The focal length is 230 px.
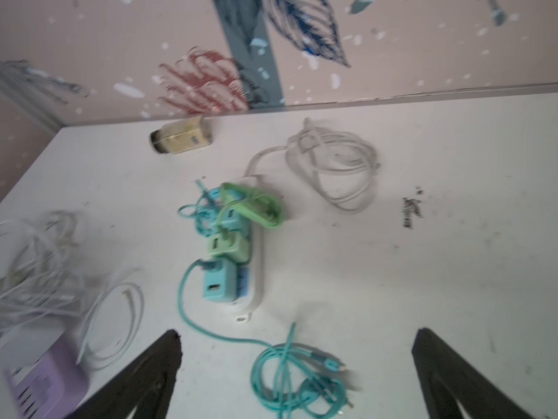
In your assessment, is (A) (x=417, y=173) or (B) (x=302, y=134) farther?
(B) (x=302, y=134)

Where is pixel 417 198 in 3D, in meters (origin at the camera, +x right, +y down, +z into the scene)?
(0.202, -0.015, 0.324)

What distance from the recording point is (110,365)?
32.6 cm

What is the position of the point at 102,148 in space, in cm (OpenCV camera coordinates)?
(-39.9, -13.0, 57.1)

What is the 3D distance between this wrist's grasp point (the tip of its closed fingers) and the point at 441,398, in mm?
53

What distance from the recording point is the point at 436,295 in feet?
0.861

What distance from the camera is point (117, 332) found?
34.4 centimetres

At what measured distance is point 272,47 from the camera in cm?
44.0

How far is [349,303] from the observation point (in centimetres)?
28.4

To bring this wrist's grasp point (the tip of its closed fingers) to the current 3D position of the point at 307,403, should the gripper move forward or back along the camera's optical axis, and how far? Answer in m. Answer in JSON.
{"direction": "forward", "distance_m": 0.153}

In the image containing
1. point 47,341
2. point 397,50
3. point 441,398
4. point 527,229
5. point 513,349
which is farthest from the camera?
point 397,50

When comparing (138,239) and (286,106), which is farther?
(286,106)

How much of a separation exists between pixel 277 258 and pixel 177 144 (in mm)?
303

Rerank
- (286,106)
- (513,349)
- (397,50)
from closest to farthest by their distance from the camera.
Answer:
(513,349)
(397,50)
(286,106)

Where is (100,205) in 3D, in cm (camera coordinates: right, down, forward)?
(-33.7, -0.8, 48.0)

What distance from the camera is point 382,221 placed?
321 mm

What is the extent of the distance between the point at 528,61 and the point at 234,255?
1.853 feet

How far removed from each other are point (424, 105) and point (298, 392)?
46.2 cm

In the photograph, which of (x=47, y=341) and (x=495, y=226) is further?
(x=47, y=341)

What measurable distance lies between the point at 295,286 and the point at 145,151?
432 millimetres

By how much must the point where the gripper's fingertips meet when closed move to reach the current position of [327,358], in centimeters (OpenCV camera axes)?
(4.8, 10.8, 16.9)

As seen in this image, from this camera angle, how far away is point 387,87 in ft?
1.471

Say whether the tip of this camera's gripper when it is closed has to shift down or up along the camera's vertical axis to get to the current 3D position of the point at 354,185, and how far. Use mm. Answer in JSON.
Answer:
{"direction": "up", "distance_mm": 84}

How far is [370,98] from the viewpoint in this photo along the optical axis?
473 mm

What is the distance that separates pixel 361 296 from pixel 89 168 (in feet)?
1.970

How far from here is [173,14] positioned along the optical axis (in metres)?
0.431

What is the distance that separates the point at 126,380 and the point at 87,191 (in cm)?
56.0
